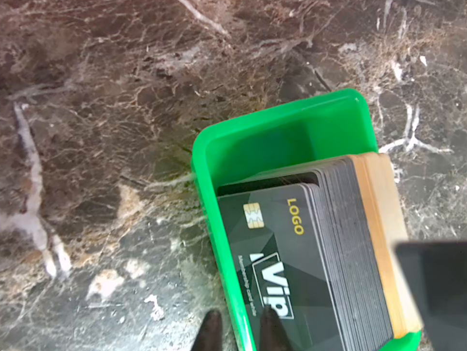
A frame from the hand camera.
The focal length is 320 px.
**Of the two upright gridlines in a rule-of-thirds overlay, which one, right or left, is closer to the green tray at pixel (320,128)?**
right

**Would turning the camera left swing it toward or away from the green tray at pixel (320,128)?**
away from

